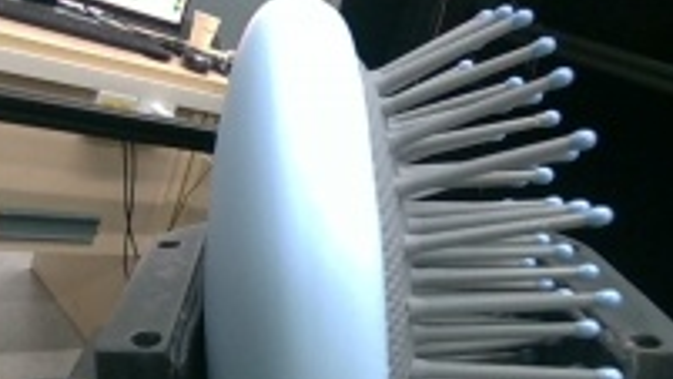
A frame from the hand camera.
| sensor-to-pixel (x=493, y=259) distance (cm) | 9.6 |
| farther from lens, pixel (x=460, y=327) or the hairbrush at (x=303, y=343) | pixel (x=460, y=327) |
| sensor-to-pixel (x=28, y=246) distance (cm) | 139.3 |
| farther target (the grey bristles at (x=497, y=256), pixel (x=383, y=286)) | grey bristles at (x=497, y=256) |
